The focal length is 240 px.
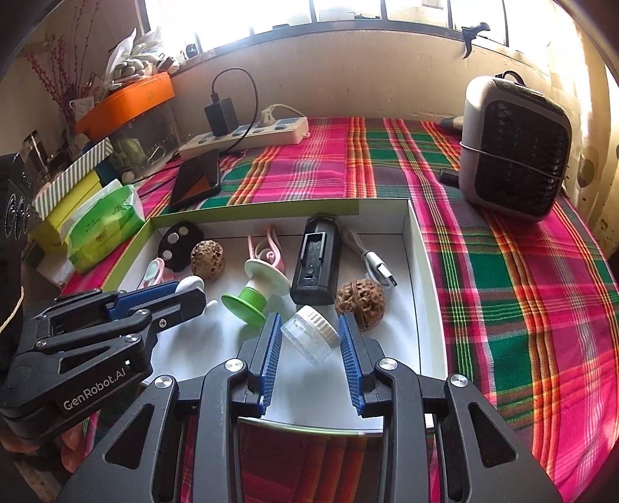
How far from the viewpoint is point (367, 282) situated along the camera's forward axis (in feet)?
0.43

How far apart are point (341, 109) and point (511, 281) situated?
1.495 feet

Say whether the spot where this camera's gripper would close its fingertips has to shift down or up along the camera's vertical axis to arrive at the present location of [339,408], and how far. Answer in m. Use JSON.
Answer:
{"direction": "down", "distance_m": 0.042}

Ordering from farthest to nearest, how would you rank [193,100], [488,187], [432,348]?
[193,100]
[488,187]
[432,348]

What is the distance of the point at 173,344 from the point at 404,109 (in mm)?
540

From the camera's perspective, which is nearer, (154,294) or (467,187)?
(154,294)

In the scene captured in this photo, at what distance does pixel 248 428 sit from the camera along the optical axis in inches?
4.14

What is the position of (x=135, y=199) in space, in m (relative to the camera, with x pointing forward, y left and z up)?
(0.249, 0.229, 0.081)

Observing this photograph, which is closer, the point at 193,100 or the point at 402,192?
the point at 402,192

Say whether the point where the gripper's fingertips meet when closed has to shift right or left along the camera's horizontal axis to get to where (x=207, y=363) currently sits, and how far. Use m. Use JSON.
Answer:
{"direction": "left", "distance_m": 0.065}

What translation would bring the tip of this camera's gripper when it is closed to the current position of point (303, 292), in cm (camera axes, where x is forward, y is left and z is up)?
(1.2, 0.4, 1.7)

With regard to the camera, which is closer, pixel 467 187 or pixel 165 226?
pixel 467 187

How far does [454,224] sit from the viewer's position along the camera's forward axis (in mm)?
182

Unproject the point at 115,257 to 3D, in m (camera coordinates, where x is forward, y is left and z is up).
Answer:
(0.232, 0.246, 0.002)

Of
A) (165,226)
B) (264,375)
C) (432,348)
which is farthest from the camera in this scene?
(165,226)

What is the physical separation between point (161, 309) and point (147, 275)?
0.225ft

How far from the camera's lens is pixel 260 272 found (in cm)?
14.1

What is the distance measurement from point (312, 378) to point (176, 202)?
26.2 centimetres

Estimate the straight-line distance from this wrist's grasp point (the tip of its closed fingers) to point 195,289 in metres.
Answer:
0.07

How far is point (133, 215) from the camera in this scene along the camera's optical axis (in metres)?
0.24

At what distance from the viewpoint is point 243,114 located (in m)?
0.47

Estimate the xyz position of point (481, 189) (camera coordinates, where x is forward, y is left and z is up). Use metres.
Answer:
(0.170, -0.160, 0.065)

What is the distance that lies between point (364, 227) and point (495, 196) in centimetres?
13.6

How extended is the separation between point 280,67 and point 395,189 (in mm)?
394

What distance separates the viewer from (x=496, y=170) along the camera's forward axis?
0.15 m

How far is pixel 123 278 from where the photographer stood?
168mm

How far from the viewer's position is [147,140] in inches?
16.17
